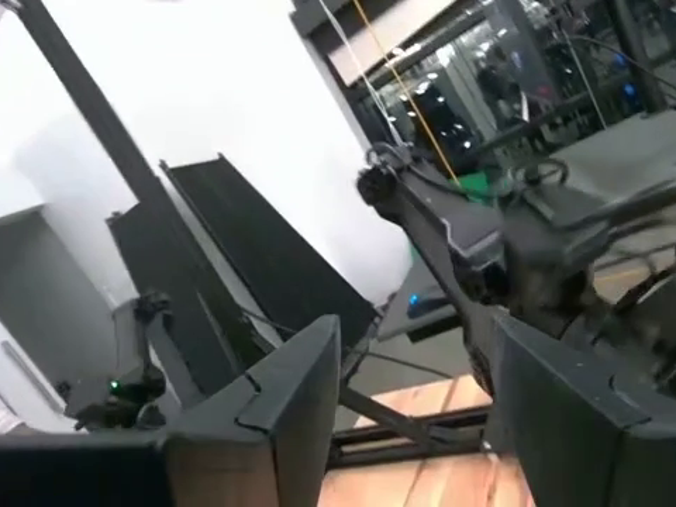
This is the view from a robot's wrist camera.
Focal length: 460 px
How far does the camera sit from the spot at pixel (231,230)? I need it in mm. 3108 millimetres
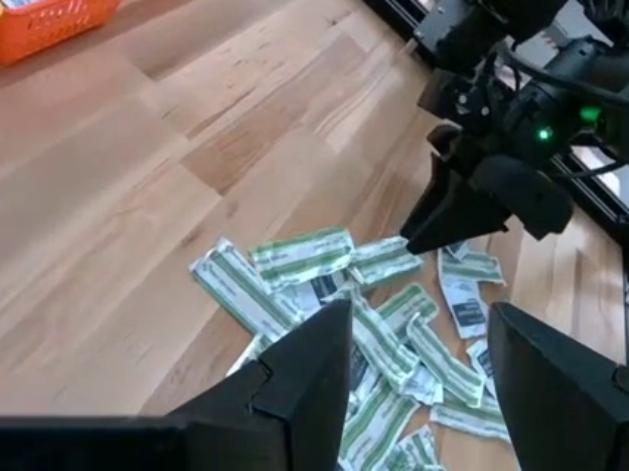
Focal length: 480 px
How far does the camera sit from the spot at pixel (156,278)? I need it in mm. 298 millimetres
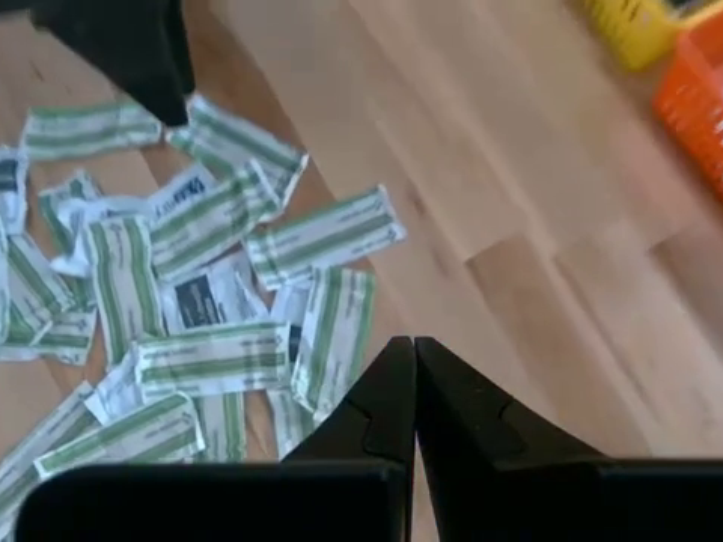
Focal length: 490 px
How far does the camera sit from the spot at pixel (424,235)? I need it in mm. 277 millimetres
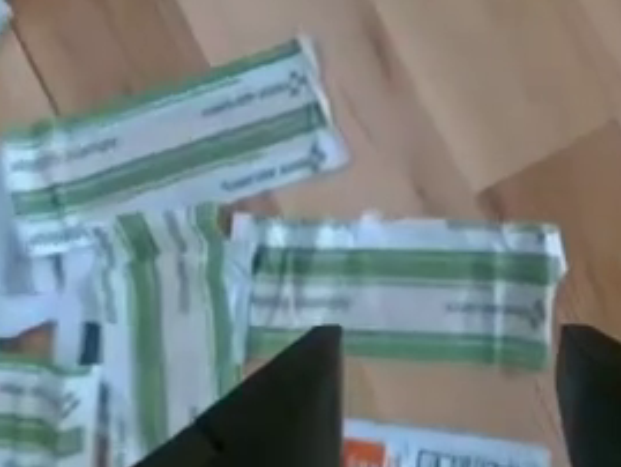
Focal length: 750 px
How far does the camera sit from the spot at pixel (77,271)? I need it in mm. 200 millimetres
